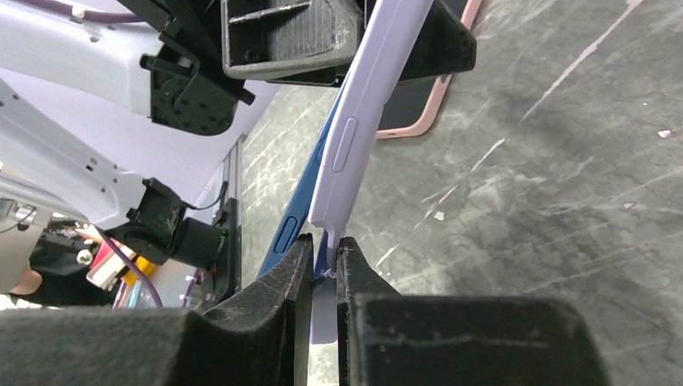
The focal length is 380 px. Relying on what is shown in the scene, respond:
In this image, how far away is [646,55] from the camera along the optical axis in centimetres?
18.4

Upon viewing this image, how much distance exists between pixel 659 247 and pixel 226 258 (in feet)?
1.498

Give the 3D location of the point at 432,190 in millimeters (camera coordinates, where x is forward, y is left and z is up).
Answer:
(264, -64, 2)

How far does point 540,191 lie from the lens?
19.8cm

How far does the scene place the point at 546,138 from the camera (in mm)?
209

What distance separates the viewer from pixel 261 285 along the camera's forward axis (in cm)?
9.2

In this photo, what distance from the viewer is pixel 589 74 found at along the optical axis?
0.205 m

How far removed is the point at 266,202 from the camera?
20.01 inches

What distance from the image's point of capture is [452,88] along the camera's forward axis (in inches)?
11.58

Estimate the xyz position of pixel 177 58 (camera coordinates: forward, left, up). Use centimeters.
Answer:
(28.2, 12.2, 10.1)

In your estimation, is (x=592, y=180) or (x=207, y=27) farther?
(x=207, y=27)

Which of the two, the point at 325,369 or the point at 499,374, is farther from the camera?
the point at 325,369

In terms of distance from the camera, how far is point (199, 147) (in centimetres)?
76.6

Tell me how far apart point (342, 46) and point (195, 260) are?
45.0cm

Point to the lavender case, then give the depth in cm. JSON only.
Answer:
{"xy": [363, 120], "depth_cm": 11.8}

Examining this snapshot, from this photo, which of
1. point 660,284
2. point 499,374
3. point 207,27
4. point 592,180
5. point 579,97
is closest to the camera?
point 499,374

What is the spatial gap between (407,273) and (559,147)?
0.118 metres

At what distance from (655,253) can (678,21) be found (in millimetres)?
117
